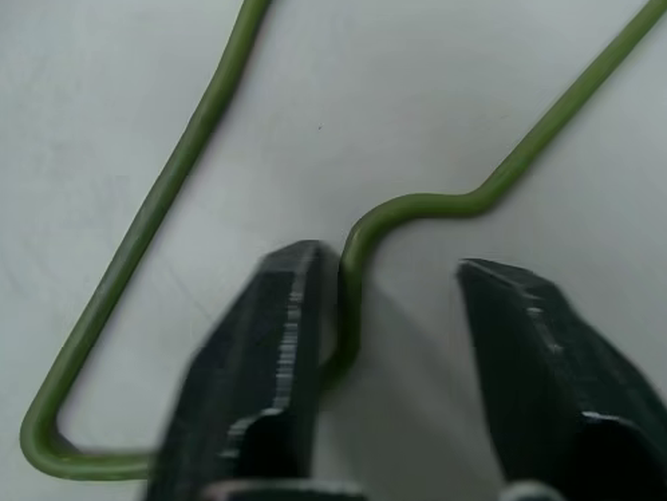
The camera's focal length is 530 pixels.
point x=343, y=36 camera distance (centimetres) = 11.1
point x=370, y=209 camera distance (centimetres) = 10.8
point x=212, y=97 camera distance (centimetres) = 10.9
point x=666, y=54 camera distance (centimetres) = 11.3
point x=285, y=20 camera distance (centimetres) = 11.1
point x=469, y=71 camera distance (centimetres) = 11.1
